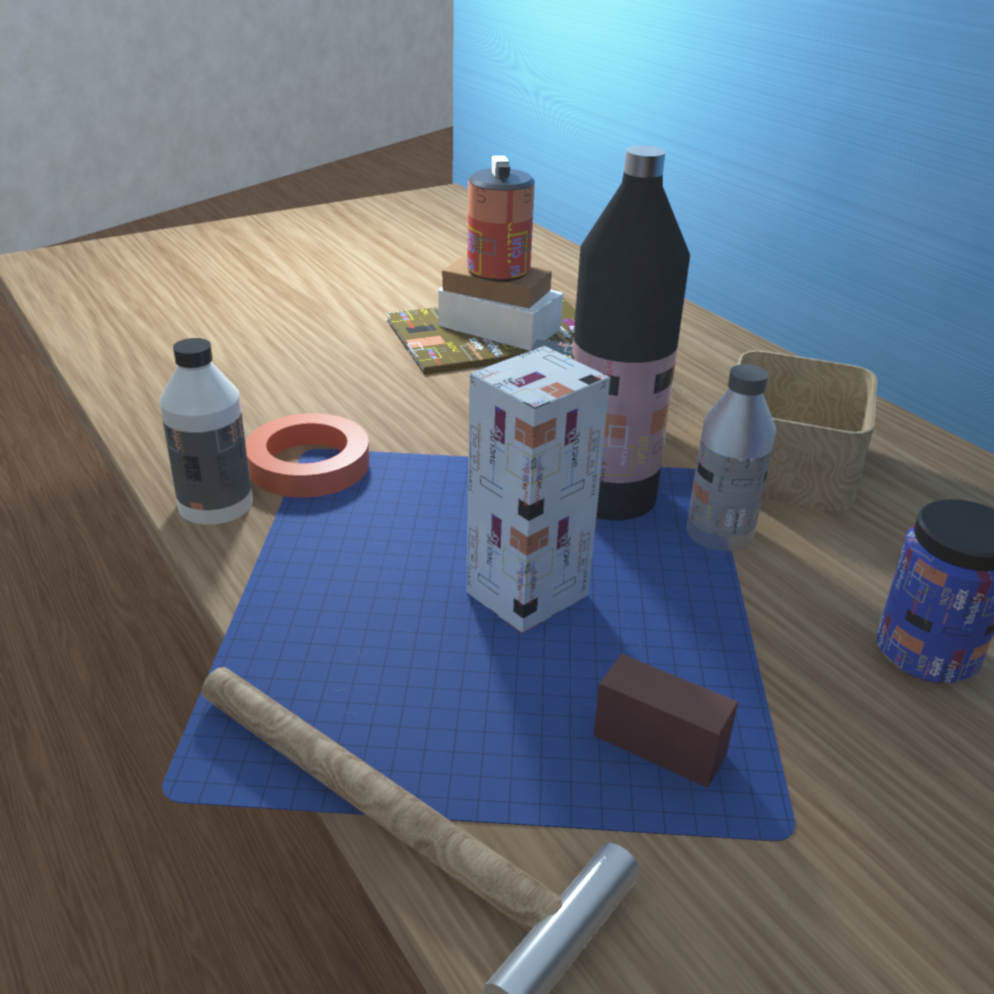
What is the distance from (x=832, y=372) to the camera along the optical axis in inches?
39.37

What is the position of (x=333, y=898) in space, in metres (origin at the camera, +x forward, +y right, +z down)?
(1.261, -0.204, 0.501)

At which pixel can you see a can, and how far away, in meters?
(500, 225), 1.114 meters

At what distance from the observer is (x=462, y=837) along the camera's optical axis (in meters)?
0.582

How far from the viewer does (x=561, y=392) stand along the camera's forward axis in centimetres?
68.2

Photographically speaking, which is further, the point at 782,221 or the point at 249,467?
the point at 782,221

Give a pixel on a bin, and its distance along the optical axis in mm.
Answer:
(815,450), 897 mm

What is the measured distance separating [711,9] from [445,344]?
49.3cm

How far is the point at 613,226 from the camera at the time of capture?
777mm

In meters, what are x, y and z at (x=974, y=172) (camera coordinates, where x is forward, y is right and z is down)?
(0.954, 0.451, -0.307)

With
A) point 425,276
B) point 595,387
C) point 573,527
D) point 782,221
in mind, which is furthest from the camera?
point 425,276

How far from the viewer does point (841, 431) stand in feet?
2.886

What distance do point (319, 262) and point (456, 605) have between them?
2.542 ft

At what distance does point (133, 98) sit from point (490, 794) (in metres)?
3.176

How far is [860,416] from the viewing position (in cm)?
100.4

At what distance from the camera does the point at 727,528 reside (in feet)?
2.799

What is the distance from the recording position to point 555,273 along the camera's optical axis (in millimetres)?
1404

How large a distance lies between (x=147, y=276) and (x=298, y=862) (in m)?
0.797

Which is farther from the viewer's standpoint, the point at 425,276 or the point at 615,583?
the point at 425,276
